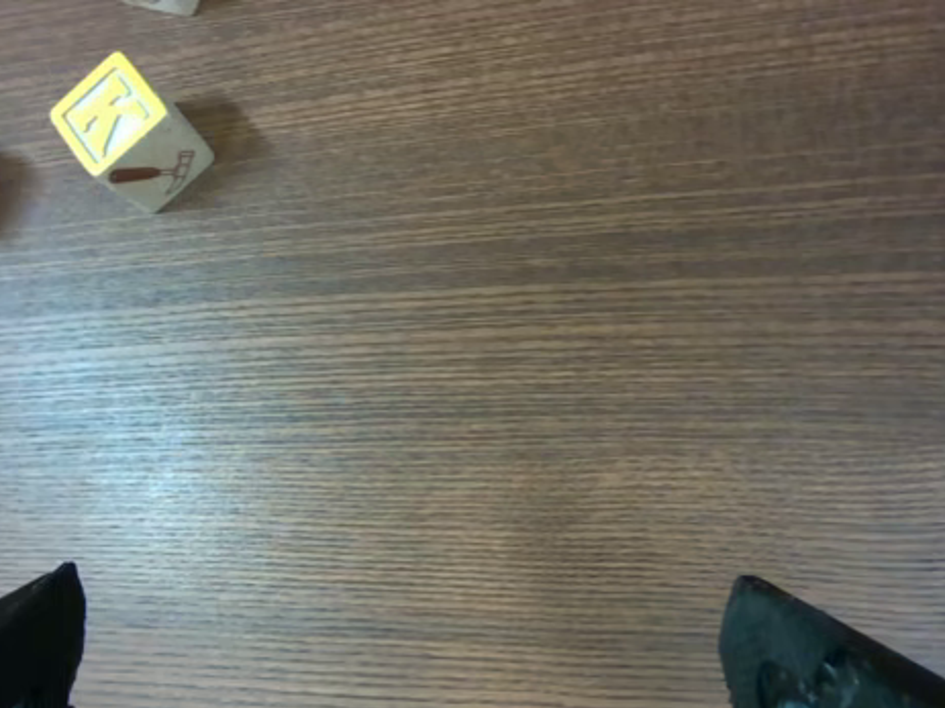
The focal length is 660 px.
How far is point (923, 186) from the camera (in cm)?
17.5
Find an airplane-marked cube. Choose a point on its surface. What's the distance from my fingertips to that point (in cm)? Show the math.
Where the fingertips would meet: pixel (402, 608), depth ≈ 9.5 cm
Airplane-marked cube: pixel (135, 143), depth ≈ 19.4 cm
Ahead = object depth − fingertip depth = 19.4 − 9.5 = 9.9 cm
Right of the fingertips ≈ -7.9 cm
Down from the fingertips ≈ -10.0 cm
Distance = √(ahead² + right² + down²) = √(9.9² + (-7.9)² + (-10.0)²) = 16.1 cm
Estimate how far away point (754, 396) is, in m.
0.175
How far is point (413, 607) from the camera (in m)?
0.184
